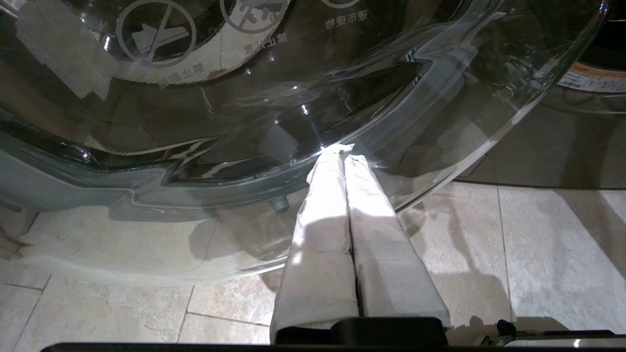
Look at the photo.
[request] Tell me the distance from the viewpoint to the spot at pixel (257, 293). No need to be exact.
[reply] Maybe 686 mm.
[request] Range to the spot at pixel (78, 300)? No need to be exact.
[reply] About 699 mm from the camera.
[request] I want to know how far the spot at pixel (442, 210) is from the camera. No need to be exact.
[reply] Roughly 753 mm.
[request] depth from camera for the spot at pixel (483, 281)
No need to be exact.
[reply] 678 mm.
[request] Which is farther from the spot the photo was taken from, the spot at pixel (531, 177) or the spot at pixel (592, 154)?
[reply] Probably the spot at pixel (531, 177).
